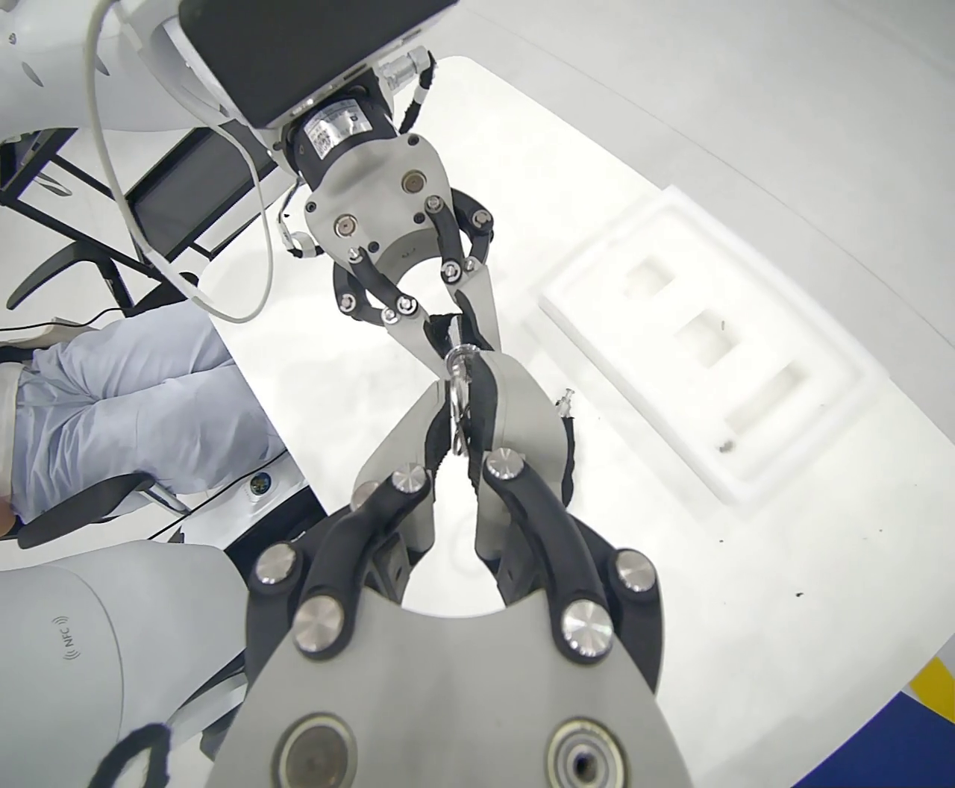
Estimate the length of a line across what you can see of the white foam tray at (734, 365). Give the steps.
Real size ≈ 21.9 cm
Edges: (637, 409), (781, 273)
Apparent size = √((781 − 637)² + (409 − 273)²) = 198 px
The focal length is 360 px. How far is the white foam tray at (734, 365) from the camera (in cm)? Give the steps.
Depth = focal length × real size / apparent size = 360 × 21.9 / 198 = 39.8 cm
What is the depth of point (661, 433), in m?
0.392
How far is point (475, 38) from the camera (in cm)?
137.2
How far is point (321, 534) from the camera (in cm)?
7.9
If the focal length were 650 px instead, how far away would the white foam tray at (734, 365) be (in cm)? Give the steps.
Depth = focal length × real size / apparent size = 650 × 21.9 / 198 = 71.9 cm
